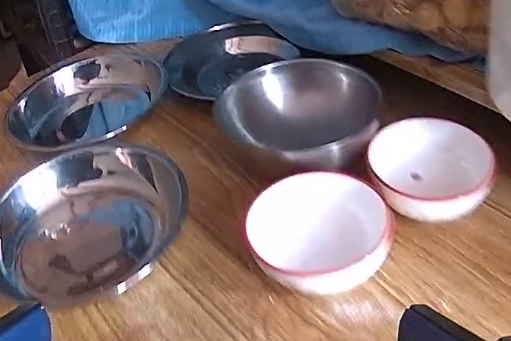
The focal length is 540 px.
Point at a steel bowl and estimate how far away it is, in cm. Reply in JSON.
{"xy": [305, 112], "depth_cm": 41.7}
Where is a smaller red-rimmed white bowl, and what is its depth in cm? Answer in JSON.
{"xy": [321, 228], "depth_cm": 33.1}
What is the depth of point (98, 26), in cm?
63.2
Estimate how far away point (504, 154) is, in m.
0.383
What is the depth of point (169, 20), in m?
0.639
